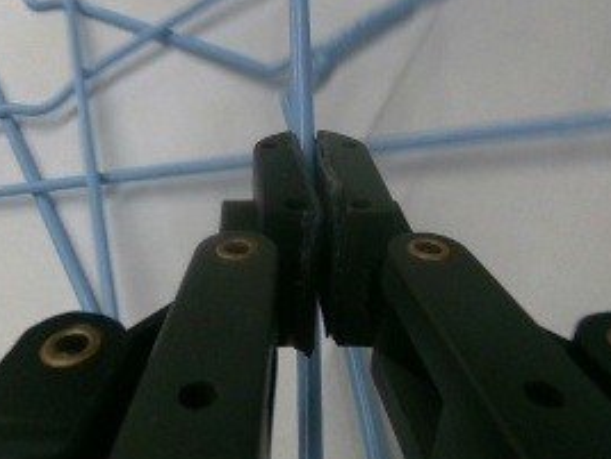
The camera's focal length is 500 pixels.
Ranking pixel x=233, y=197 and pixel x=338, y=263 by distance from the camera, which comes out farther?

Pixel x=233, y=197.

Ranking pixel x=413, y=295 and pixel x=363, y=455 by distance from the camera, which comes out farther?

Pixel x=363, y=455.

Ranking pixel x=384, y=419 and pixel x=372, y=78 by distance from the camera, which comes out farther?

Pixel x=372, y=78.

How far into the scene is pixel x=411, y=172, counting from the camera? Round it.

0.15 metres.

